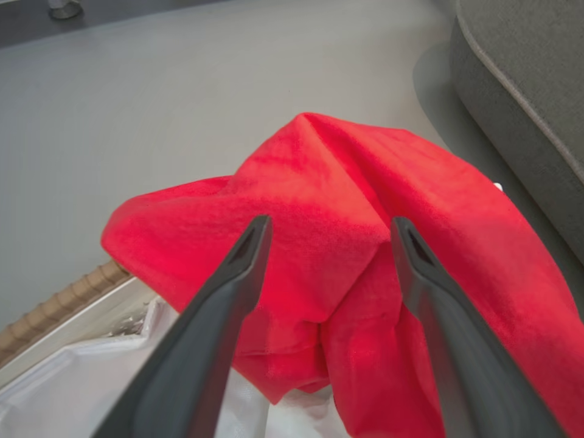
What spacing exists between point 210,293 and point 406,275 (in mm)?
54

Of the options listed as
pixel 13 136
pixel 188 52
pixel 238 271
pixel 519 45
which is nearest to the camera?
pixel 238 271

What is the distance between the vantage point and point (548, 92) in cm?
23.5

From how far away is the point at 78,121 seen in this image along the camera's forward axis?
0.336 meters

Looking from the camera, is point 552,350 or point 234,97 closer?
point 552,350

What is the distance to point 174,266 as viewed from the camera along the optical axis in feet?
0.467

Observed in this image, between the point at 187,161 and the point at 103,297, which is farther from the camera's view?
the point at 187,161

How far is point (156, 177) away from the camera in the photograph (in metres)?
0.324

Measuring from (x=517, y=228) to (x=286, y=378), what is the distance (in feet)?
0.485

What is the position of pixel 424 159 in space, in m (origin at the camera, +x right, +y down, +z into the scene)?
(0.075, -0.033, 0.159)

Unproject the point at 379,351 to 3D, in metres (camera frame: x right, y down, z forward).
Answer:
(0.047, 0.071, 0.156)

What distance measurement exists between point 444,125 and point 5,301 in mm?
524

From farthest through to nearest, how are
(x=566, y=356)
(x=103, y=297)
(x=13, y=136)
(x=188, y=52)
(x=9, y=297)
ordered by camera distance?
(x=188, y=52) → (x=13, y=136) → (x=9, y=297) → (x=103, y=297) → (x=566, y=356)

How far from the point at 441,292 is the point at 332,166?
8.8 centimetres

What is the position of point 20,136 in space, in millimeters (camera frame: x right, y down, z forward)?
(-280, -85, 323)

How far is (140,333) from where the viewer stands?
6.90 inches

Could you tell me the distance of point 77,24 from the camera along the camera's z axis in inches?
15.00

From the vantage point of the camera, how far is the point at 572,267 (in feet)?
1.058

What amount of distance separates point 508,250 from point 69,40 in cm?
50.2

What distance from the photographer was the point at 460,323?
64 mm

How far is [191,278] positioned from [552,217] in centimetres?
36.6

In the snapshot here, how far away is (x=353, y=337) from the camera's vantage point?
0.524ft

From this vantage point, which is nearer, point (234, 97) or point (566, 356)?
point (566, 356)
